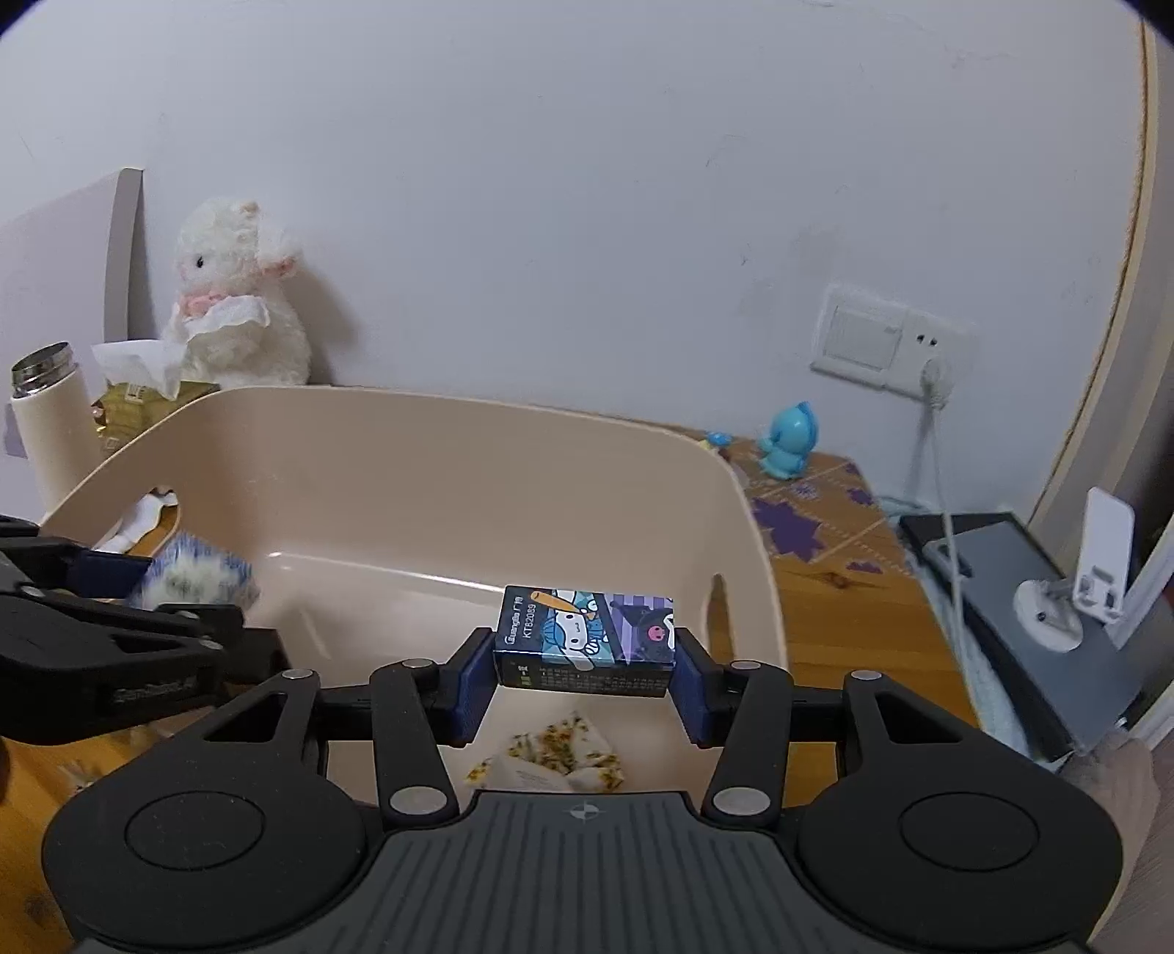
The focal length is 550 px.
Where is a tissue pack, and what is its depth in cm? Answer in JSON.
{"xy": [569, 641], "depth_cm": 13.2}
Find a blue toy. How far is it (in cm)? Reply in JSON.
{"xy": [792, 439], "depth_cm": 46.4}
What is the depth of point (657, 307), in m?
0.49
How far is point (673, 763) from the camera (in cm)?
23.3
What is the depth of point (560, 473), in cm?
28.1
